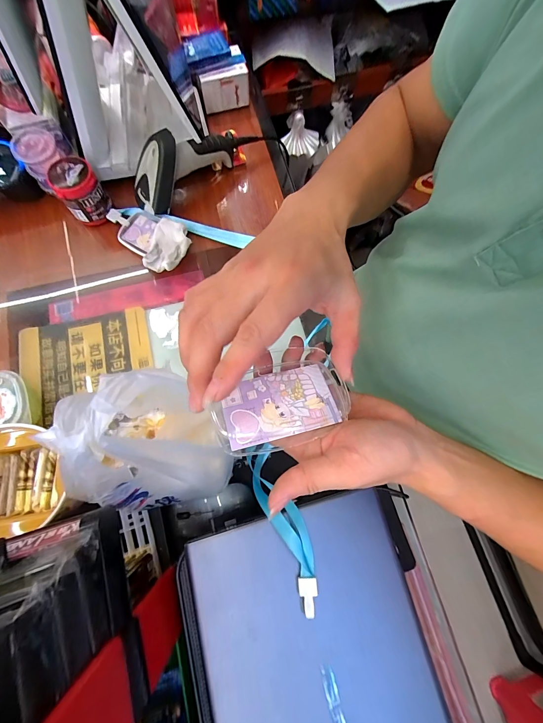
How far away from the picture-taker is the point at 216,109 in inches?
23.59

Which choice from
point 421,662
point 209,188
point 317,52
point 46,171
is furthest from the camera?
point 317,52

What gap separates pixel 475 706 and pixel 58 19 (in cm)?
97.0

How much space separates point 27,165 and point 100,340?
26.8 centimetres

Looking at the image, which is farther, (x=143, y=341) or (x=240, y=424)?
(x=143, y=341)

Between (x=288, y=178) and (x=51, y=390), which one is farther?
(x=288, y=178)

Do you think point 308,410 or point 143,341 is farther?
point 143,341

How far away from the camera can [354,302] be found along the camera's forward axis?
21.7cm

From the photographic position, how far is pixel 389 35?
0.804 metres

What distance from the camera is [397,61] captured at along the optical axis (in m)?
0.835

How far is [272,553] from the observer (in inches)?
12.80

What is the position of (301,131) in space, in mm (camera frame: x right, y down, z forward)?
(90, -689, 919)

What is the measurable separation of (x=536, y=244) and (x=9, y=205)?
72.0 centimetres

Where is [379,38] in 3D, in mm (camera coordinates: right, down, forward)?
(288, -865, 819)

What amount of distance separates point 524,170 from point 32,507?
21.26 inches

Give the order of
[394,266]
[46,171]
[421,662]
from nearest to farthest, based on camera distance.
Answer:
[394,266] < [421,662] < [46,171]

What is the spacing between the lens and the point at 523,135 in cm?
17.2

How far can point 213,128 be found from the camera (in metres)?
0.585

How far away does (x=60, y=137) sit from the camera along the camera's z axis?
0.481 m

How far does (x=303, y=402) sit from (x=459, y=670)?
0.527 meters

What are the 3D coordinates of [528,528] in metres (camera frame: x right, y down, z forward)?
(0.191, 0.124, 0.227)

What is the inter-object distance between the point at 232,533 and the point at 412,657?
269 millimetres

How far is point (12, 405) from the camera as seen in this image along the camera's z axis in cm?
38.7
